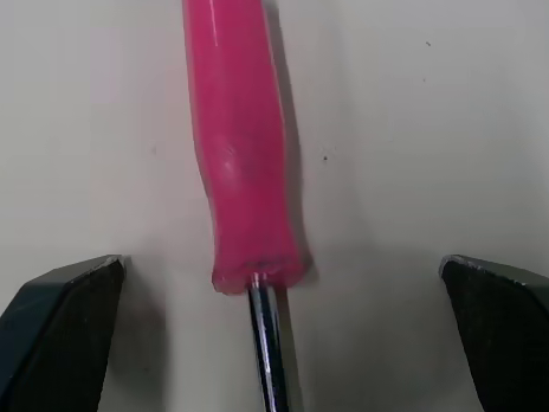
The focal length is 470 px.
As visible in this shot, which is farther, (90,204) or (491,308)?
(90,204)

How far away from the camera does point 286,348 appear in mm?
95

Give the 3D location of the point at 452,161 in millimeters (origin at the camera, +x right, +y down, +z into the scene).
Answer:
(42, -10, 114)

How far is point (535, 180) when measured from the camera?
0.11 meters

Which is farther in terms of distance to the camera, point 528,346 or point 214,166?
point 214,166

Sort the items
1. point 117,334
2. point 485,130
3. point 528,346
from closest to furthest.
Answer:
point 528,346
point 117,334
point 485,130

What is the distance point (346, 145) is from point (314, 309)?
0.132 feet

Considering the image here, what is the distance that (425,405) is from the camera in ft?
0.30

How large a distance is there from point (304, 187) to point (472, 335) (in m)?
0.05

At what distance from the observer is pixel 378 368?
0.10 metres

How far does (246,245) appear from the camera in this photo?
92 mm

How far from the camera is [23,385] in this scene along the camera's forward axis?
55 millimetres

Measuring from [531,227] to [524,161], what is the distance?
17 millimetres

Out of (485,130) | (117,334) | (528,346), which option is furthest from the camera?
(485,130)

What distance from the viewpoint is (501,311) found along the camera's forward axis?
0.256ft

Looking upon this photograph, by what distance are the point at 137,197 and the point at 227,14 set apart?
46 mm

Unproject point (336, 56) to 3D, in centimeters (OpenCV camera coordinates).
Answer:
(1.6, -3.8, 12.2)

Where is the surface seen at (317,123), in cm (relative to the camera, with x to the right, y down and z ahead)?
(1.0, -2.0, 11.5)

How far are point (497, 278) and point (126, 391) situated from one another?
7.3cm

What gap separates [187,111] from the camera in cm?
11.3

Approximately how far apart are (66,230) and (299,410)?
63mm

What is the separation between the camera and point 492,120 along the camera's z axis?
0.391 ft
